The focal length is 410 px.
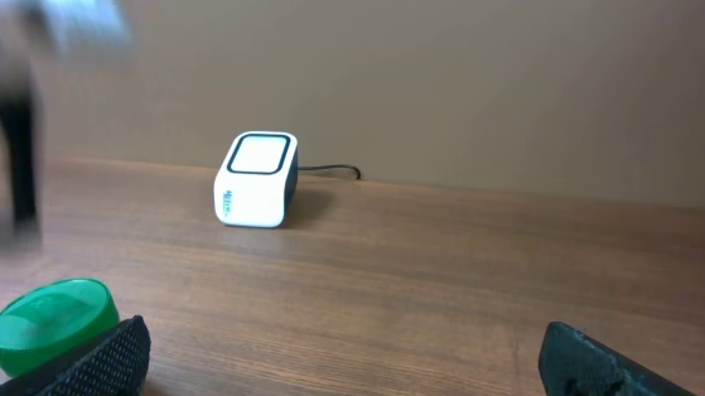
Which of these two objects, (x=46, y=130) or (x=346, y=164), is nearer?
(x=346, y=164)

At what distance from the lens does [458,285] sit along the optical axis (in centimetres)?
41.5

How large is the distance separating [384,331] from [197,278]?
7.89 inches

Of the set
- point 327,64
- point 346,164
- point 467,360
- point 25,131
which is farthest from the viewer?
point 346,164

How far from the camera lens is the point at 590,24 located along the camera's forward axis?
0.50 meters

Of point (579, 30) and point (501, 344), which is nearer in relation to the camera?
point (501, 344)

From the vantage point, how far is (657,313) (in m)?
0.38

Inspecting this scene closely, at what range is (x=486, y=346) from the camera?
13.51 inches

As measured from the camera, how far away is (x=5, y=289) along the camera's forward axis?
40.0 cm

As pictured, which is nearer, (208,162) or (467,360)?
(467,360)

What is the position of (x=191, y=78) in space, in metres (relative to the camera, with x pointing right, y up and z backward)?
(-0.252, 0.186, -0.627)

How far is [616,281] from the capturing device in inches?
16.63

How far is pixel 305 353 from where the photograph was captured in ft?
1.09

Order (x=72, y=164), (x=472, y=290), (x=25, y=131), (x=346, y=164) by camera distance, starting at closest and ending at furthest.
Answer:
(x=25, y=131) < (x=472, y=290) < (x=346, y=164) < (x=72, y=164)

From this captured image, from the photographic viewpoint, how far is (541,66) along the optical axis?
52.7 centimetres

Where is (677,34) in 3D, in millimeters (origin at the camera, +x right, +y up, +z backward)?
(386, 194, -484)

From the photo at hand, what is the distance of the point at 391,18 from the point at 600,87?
28.5cm

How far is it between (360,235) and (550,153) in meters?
0.30

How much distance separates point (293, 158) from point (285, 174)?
0.04 metres

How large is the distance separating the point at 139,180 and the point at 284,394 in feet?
1.57

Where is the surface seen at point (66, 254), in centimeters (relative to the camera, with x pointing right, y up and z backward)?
(-32.5, -6.4, -45.6)

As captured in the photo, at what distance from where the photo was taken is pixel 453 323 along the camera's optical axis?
0.37 metres

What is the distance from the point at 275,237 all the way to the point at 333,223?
77 mm
